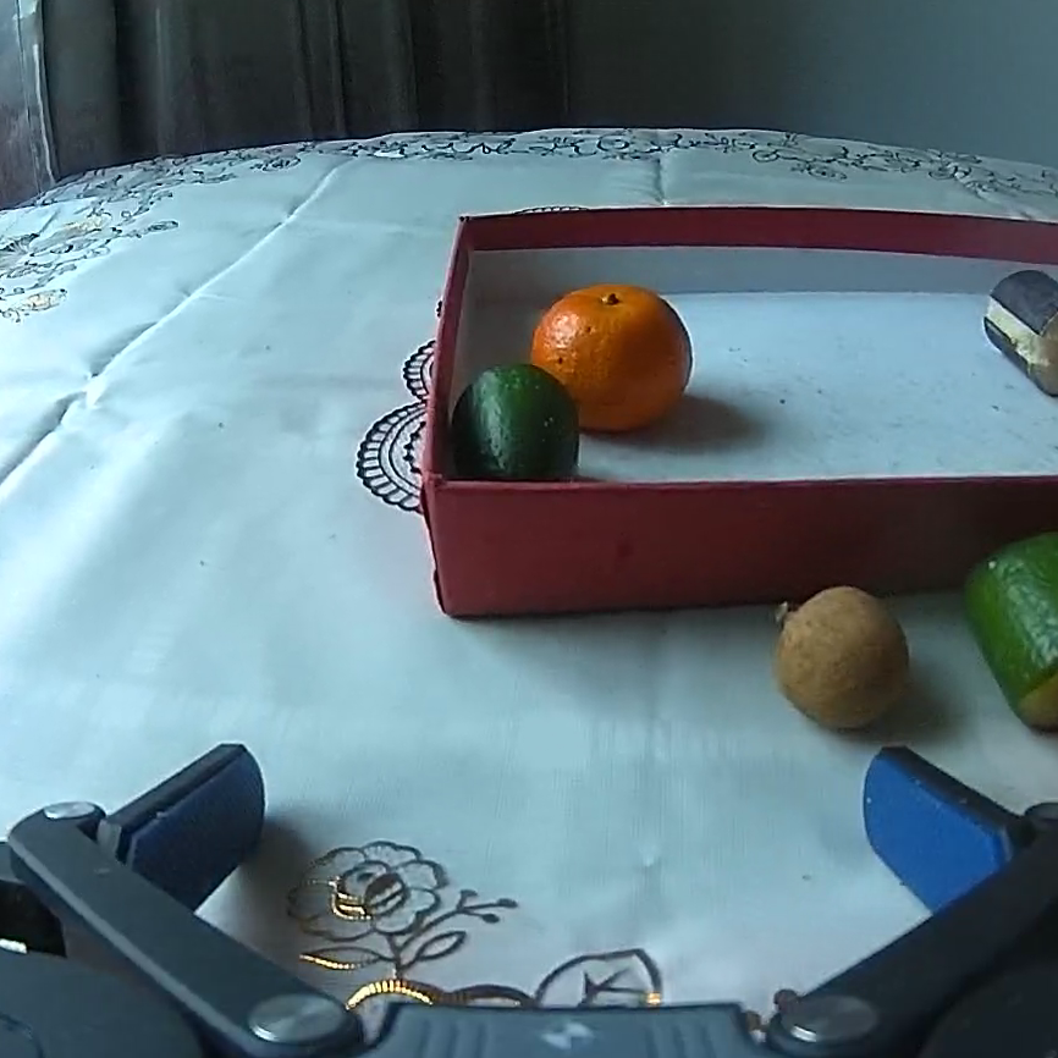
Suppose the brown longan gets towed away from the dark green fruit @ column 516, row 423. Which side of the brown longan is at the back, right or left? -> left
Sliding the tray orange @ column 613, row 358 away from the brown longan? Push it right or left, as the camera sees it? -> left
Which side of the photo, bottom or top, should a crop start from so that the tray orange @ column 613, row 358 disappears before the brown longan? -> top
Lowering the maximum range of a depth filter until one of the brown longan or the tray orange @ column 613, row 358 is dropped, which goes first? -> the tray orange
